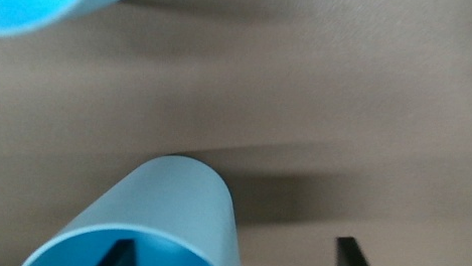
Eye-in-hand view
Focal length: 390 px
| EE vertical move in image to aim at the dull blue cup at column 172, row 205 | up |
| the dull blue cup at column 172, row 205 sideways distance from gripper (centimetres; positive means right) | -2 |
